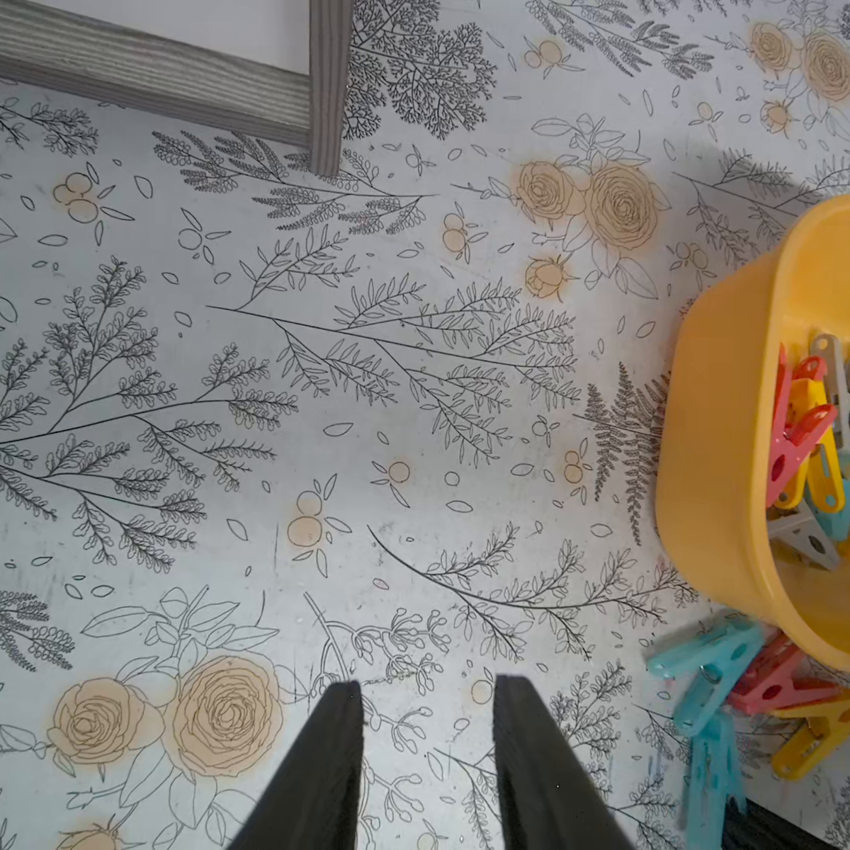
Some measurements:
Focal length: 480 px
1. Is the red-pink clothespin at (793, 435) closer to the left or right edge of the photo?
Right
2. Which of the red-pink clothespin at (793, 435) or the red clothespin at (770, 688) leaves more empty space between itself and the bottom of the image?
The red-pink clothespin
